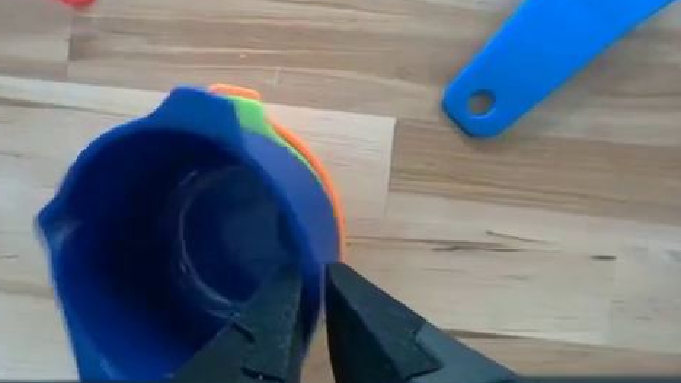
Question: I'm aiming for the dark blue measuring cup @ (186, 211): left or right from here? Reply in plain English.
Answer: Looks like left.

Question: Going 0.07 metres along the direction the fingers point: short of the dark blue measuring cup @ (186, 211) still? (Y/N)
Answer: N.

